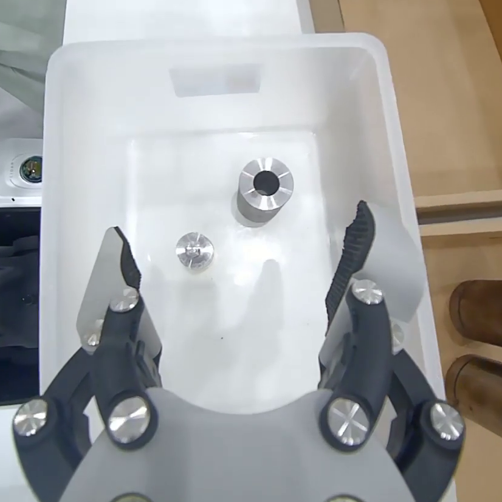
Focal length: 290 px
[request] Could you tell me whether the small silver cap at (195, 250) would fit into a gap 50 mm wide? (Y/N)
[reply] Y.
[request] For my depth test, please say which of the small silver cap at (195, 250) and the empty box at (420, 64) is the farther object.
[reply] The empty box is deeper.
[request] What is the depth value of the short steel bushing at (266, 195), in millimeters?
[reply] 200 mm.
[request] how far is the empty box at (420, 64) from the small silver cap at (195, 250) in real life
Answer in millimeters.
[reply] It's about 286 mm.
